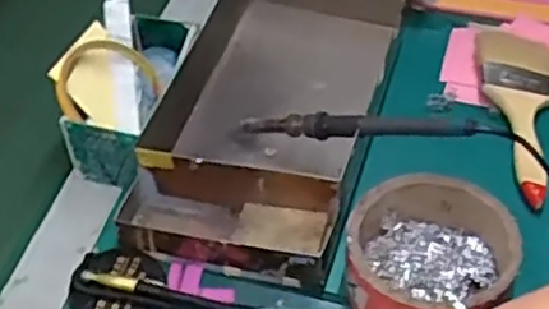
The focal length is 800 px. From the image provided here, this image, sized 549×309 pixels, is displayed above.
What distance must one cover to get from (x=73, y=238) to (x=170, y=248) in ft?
0.29

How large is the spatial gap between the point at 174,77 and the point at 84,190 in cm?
12.5

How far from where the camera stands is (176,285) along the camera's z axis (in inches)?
23.62

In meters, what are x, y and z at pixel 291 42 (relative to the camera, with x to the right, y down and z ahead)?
(0.017, -0.106, 0.773)

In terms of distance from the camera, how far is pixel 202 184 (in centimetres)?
61.2

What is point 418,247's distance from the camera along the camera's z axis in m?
0.60

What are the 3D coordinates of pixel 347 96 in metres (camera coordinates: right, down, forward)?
(0.067, -0.052, 0.729)

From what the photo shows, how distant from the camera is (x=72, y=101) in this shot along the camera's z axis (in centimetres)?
63.8

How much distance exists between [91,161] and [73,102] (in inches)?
1.89

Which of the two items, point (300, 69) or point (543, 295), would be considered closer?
point (543, 295)

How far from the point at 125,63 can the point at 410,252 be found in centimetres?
28.0

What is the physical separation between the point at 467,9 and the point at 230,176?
1.230 ft

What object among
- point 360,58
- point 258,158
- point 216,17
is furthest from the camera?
point 216,17

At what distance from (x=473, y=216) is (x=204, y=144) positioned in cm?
23.6

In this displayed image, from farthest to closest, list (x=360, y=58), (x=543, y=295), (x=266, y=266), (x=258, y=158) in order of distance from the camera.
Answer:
(x=360, y=58) → (x=258, y=158) → (x=266, y=266) → (x=543, y=295)

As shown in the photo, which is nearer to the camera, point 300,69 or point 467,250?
point 467,250

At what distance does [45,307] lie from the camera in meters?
0.59

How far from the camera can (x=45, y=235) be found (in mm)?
631

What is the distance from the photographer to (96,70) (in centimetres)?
66.8

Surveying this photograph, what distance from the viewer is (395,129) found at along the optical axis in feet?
1.96

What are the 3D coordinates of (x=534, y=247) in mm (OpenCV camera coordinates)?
(211, 75, 632)

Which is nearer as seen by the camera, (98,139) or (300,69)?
(98,139)

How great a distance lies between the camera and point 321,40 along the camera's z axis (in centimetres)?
77.7
